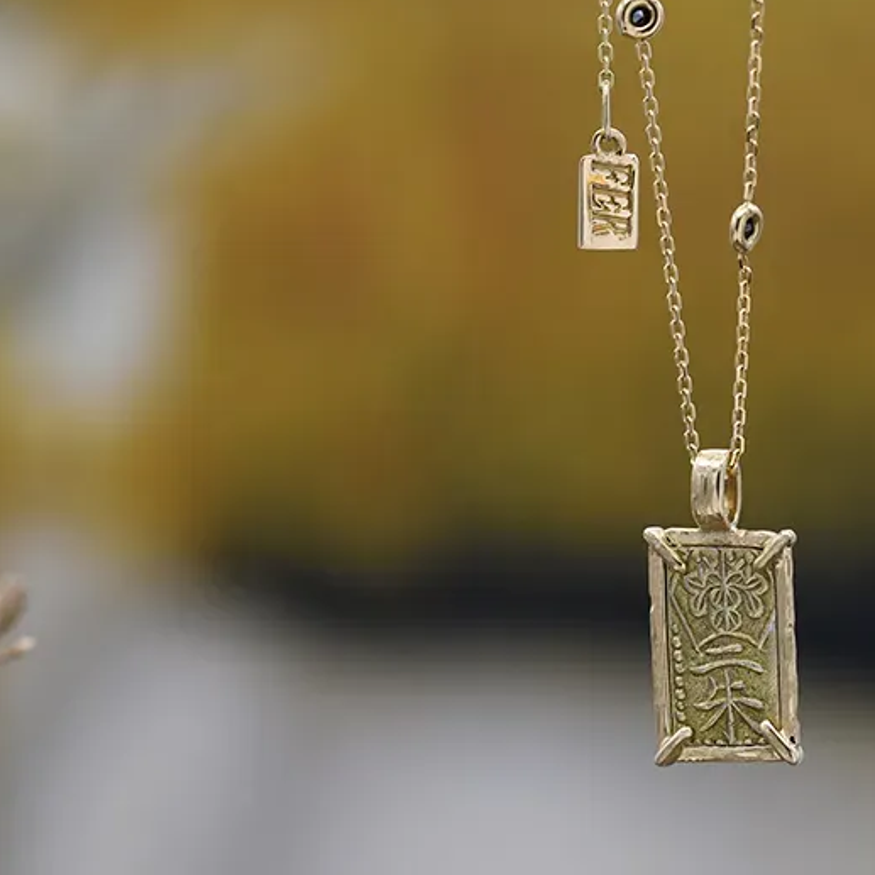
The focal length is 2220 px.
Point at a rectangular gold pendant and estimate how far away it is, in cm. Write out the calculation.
Pixel: (723, 645)
Opposite edges: (715, 530), (731, 760)
Size in the image = sqrt((731 - 715)**2 + (760 - 530)**2) = 231 px
Physical size ~ 1.4 cm
Depth = focal length * physical size / size in the image = 2220 * 1.4 / 231 = 13.5 cm
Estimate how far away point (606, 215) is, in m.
0.140
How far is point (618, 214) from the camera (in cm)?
14.0
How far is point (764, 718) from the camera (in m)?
0.138
